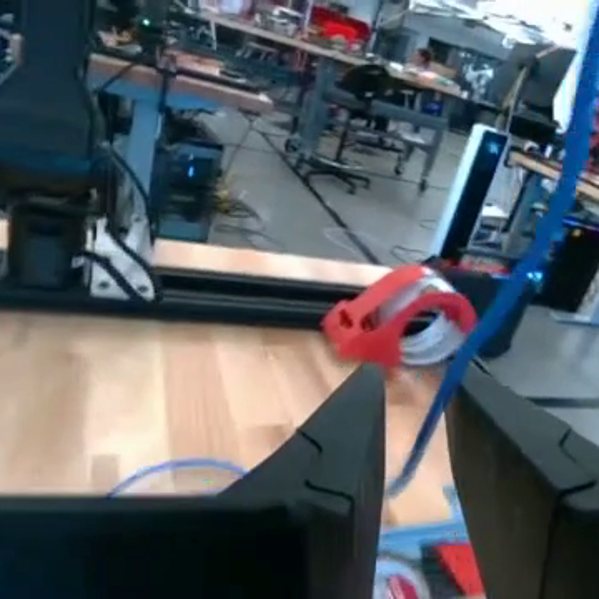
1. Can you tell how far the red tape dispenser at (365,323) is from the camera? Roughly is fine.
roughly 50 cm
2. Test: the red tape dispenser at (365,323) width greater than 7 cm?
yes
